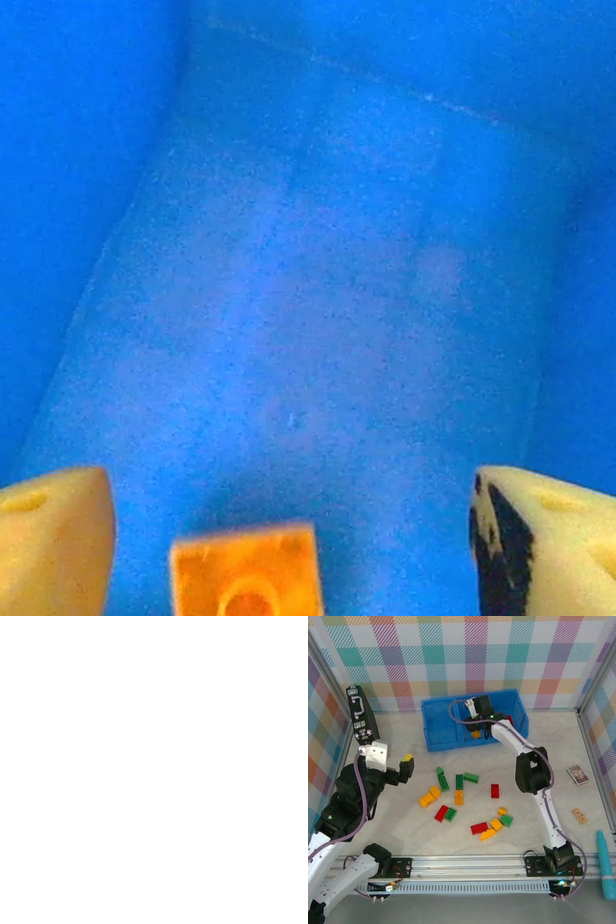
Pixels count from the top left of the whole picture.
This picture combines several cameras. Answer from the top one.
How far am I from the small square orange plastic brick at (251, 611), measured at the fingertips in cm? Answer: 7.0 cm.
